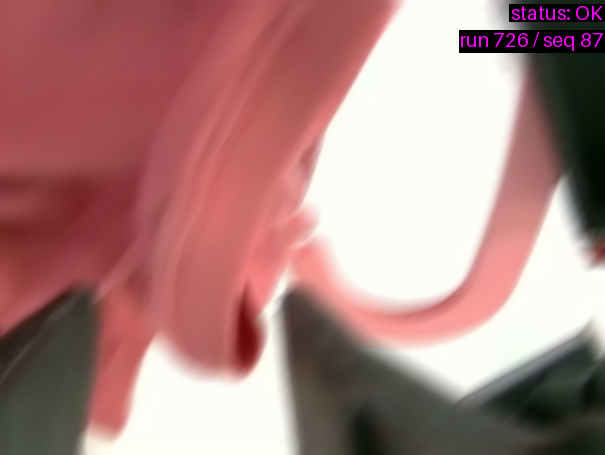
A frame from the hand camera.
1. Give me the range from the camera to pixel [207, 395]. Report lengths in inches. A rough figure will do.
19 inches.
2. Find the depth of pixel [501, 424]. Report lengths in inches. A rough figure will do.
3 inches.
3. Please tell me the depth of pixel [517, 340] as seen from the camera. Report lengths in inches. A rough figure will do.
26 inches.
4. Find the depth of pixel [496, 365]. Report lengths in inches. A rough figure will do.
25 inches.
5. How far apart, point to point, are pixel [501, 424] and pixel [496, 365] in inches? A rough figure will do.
23 inches.
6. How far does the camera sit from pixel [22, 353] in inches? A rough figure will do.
4 inches.
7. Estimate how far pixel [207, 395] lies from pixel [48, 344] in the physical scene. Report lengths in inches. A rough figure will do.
15 inches.
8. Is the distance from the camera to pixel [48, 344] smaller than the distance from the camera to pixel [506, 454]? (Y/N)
N.
